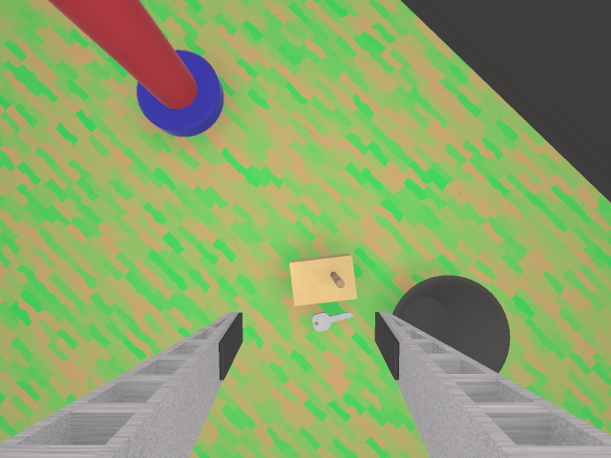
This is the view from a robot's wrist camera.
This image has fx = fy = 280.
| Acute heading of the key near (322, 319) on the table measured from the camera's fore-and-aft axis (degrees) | 75 degrees |
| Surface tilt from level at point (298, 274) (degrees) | 0 degrees |
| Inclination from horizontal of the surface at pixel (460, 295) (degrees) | 62 degrees |
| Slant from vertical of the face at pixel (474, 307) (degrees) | 28 degrees |
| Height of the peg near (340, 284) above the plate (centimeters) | 5.7 cm |
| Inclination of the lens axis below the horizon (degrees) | 88 degrees |
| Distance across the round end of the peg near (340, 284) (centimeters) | 0.7 cm |
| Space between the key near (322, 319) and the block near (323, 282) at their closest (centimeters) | 1.8 cm |
